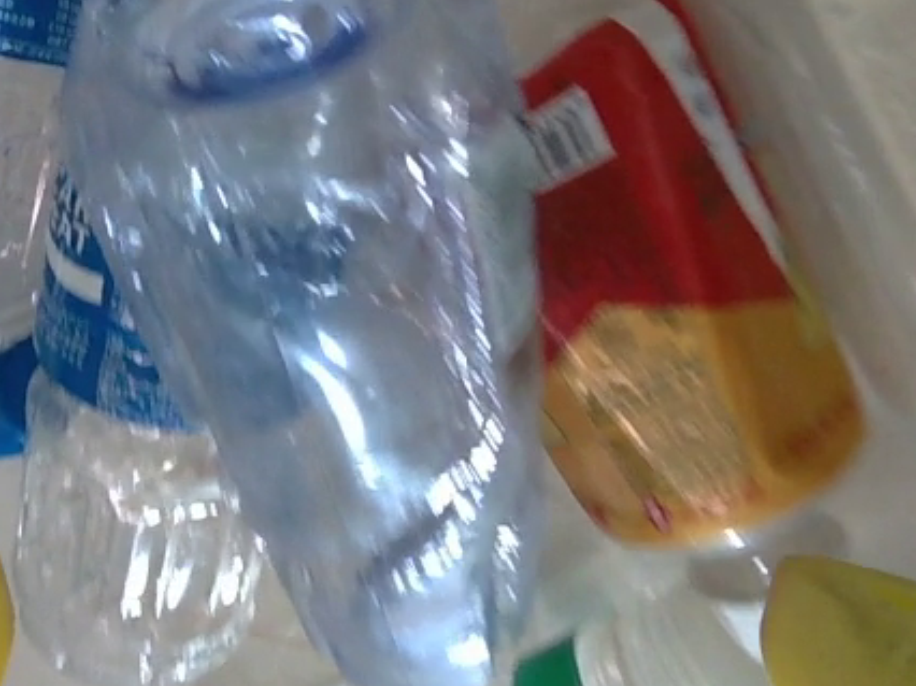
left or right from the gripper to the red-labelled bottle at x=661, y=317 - Right
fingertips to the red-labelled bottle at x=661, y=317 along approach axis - 5.1 cm
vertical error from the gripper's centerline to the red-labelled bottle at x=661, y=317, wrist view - Up 0.8 cm
